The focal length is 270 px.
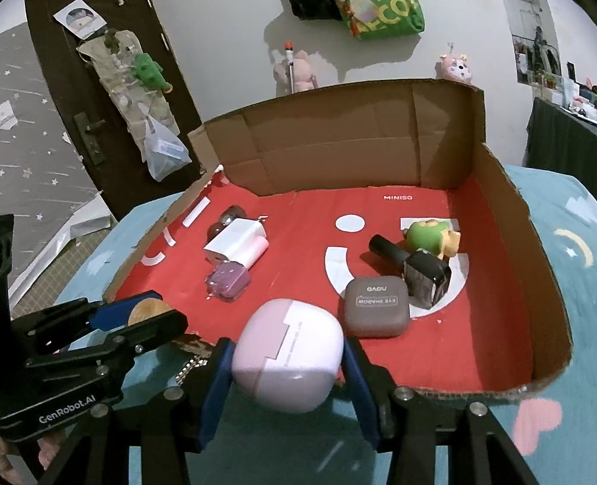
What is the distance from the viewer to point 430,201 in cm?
28.5

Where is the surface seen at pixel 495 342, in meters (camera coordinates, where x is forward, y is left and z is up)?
(0.136, -0.139, -0.064)

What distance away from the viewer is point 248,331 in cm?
10.9

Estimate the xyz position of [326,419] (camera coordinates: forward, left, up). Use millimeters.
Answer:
(141, -19, -112)

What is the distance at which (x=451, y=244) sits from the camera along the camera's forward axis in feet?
0.63

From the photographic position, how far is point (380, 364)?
0.521 ft

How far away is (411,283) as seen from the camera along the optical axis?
186 mm

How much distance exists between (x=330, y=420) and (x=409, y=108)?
30.6 centimetres

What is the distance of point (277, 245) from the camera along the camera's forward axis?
29.0 cm

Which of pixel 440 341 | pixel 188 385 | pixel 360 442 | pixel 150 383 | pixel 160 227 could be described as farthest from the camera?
pixel 160 227

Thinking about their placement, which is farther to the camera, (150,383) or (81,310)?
(150,383)

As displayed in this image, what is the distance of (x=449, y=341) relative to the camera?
0.16 m

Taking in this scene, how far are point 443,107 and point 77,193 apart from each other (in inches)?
43.96

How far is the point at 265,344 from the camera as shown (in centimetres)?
10.1

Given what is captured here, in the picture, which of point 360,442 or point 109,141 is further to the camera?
point 109,141

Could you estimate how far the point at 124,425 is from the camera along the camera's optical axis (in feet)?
0.17

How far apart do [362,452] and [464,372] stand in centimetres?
8.4

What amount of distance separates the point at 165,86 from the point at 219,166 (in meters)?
1.16

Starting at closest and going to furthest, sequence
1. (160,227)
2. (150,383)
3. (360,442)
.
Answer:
1. (360,442)
2. (150,383)
3. (160,227)

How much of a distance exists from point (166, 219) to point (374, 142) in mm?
266

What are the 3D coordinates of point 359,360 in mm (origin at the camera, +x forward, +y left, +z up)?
(92, -24, -45)

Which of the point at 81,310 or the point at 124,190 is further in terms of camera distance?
the point at 124,190

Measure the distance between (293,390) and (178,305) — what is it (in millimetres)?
205
